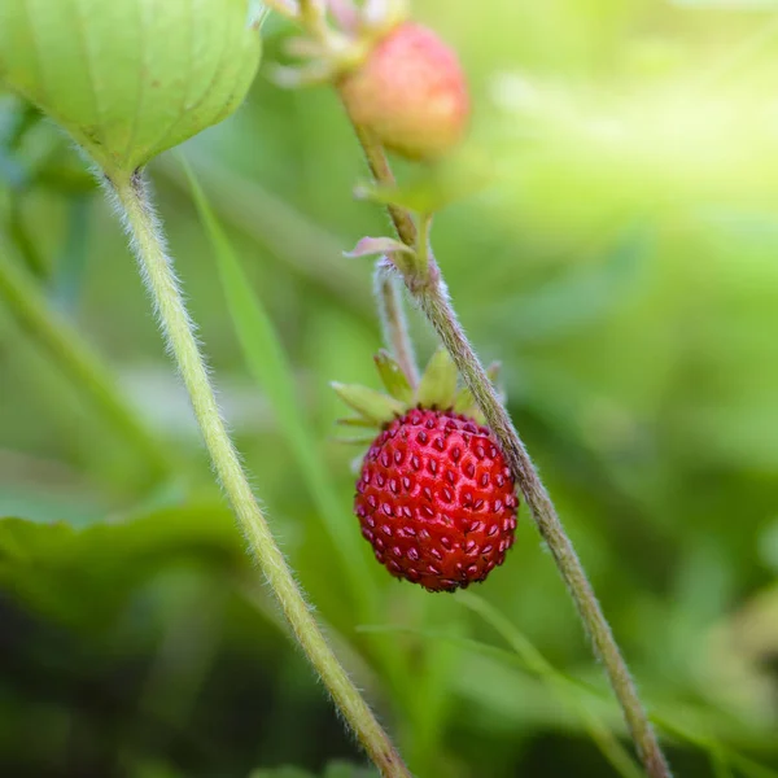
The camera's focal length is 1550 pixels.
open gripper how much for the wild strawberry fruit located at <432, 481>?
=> 11 mm
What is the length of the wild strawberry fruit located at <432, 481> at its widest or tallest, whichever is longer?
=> 17 mm
